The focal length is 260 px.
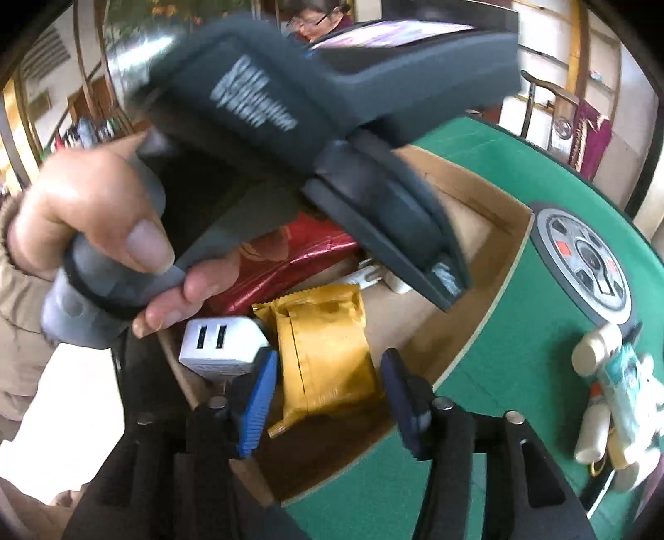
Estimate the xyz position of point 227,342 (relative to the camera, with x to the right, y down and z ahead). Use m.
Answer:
(-0.044, 0.025, 0.105)

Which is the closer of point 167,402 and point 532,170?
point 167,402

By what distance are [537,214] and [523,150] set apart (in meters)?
0.320

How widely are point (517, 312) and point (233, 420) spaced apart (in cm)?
20.2

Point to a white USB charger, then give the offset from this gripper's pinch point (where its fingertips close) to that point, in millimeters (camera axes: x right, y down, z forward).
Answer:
(220, 345), offset (-49, -11, -25)

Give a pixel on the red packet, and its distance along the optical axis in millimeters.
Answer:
[291, 258], 161 millimeters

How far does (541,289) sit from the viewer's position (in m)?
0.170

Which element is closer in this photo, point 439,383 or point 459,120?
point 439,383

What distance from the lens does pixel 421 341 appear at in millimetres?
150

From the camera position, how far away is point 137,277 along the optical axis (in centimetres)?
6.9

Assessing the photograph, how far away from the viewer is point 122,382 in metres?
0.135

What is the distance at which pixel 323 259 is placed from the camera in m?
0.174

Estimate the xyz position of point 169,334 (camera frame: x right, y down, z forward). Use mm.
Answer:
(-89, 26, 121)

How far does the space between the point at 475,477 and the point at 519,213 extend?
22.7cm

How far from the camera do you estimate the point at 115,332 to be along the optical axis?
0.261 feet

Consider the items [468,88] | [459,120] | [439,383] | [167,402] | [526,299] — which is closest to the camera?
[468,88]

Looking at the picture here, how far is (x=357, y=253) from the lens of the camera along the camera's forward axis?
0.623ft

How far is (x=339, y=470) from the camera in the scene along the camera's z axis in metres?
0.081

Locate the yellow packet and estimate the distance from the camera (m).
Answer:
(324, 357), 0.109 m

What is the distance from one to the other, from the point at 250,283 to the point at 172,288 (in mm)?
68
